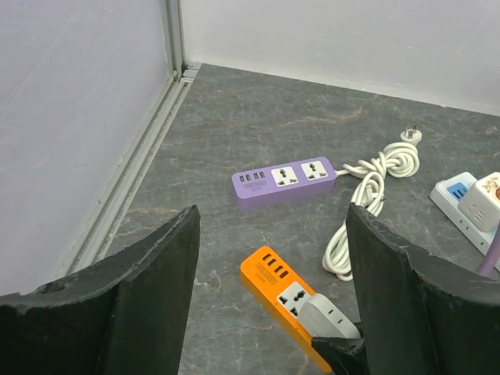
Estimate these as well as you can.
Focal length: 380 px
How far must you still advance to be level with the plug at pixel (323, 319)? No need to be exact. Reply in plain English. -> The plug at pixel (323, 319) is 4 centimeters ahead.
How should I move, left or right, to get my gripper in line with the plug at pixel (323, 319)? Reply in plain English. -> Going by the photo, right.
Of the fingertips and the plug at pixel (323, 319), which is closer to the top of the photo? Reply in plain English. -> The fingertips are closer to the top edge than the plug at pixel (323, 319).
